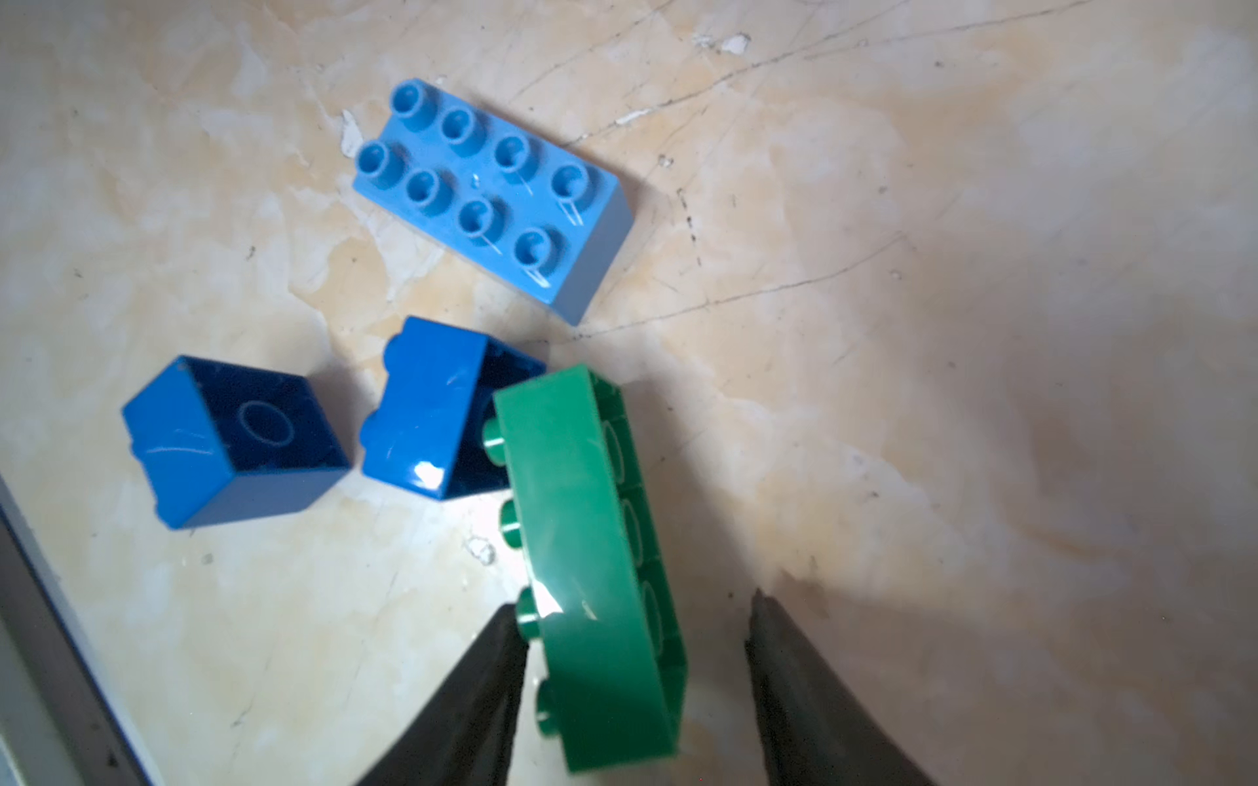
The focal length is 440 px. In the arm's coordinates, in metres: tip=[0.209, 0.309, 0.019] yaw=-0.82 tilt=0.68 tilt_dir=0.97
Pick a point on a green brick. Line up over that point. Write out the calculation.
Green brick: pixel (591, 565)
Going straight down, the gripper lands at: (636, 637)
Offset right in the picture ≈ -0.005 m
Offset up in the picture ≈ 0.017 m
Picture right, in the arm's axes = (cos(yaw), sin(yaw)) = (cos(-0.82), sin(-0.82)) = (0.682, -0.731)
Picture up, in the arm's axes = (-sin(yaw), cos(yaw)) = (0.731, 0.682)
Move = offset right · picture right + offset up · picture up = -0.005 · (0.682, -0.731) + 0.017 · (0.731, 0.682) = (0.009, 0.015) m
New position = tip + move = (0.209, 0.309) + (0.009, 0.015) = (0.218, 0.324) m
Distance to move = √(0.009² + 0.015²) = 0.017 m
Lined up to begin with (within 0.02 m)? 0.017 < 0.02, so yes
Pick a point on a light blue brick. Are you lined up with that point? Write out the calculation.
Light blue brick: pixel (490, 194)
Going straight down, the gripper lands at: (636, 637)
Offset right in the picture ≈ -0.035 m
Offset up in the picture ≈ 0.094 m
Picture right, in the arm's axes = (cos(yaw), sin(yaw)) = (cos(-0.82), sin(-0.82)) = (0.682, -0.731)
Picture up, in the arm's axes = (-sin(yaw), cos(yaw)) = (0.731, 0.682)
Move = offset right · picture right + offset up · picture up = -0.035 · (0.682, -0.731) + 0.094 · (0.731, 0.682) = (0.045, 0.090) m
New position = tip + move = (0.209, 0.309) + (0.045, 0.090) = (0.254, 0.399) m
Distance to move = √(0.045² + 0.090²) = 0.101 m
Lined up (within 0.02 m)? 0.101 ≥ 0.02, so no
